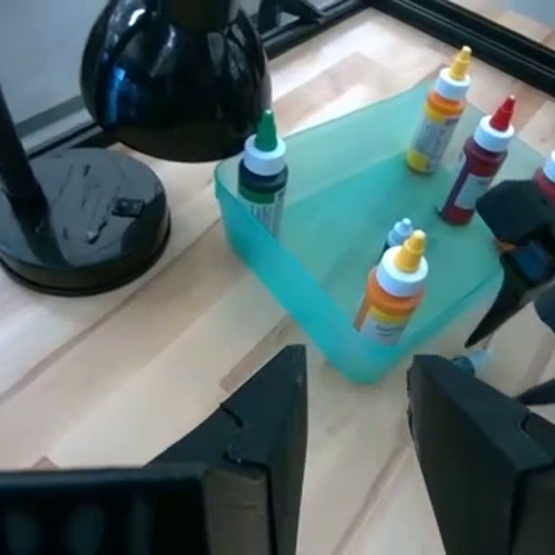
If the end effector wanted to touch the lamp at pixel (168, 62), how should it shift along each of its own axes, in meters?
Move the gripper 0.098 meters left, 0.077 meters up and 0.216 meters forward.
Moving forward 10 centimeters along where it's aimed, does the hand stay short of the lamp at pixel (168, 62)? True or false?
true
